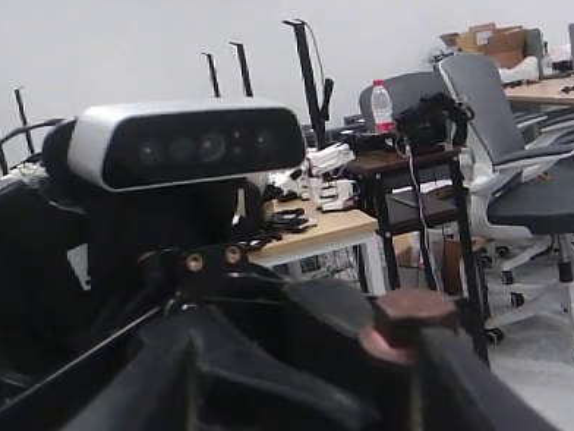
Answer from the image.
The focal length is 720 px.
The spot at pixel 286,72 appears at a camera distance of 421 cm.
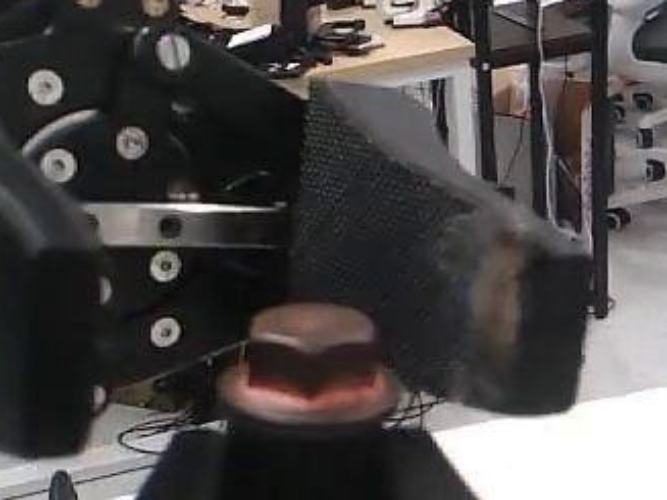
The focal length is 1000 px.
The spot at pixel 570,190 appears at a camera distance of 265 cm.
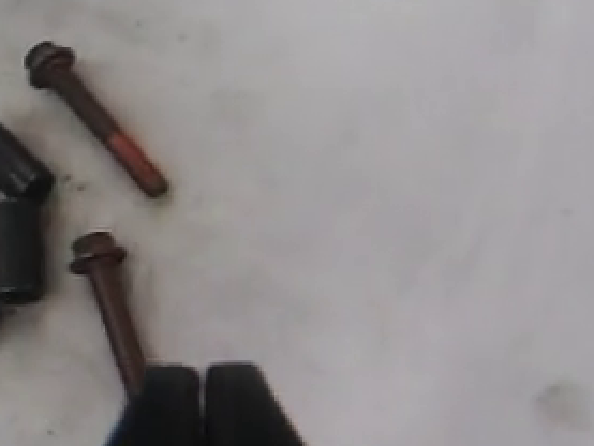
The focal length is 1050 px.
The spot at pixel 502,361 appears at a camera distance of 35 cm.
